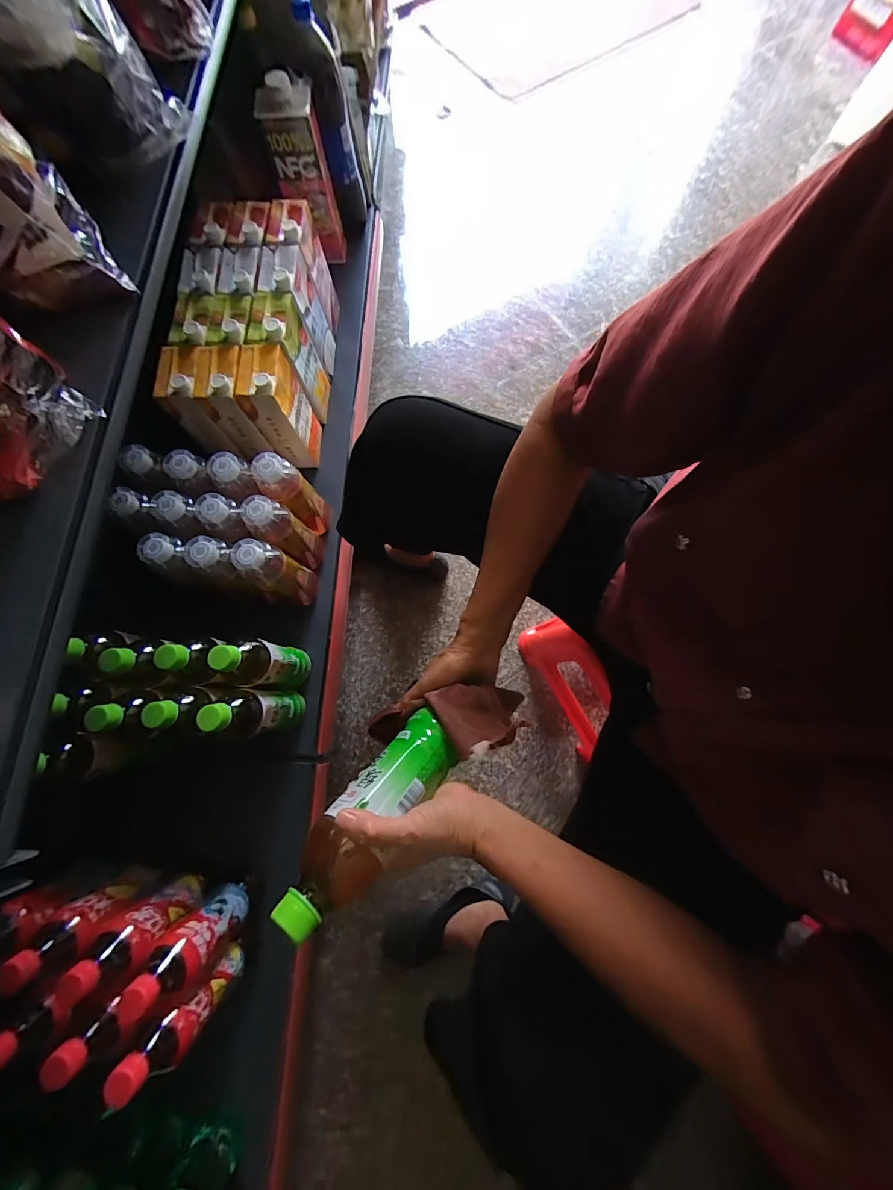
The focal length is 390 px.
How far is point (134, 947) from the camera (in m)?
0.439
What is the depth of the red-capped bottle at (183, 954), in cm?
46.7
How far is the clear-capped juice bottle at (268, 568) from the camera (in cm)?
60.7
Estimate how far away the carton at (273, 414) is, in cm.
67.2
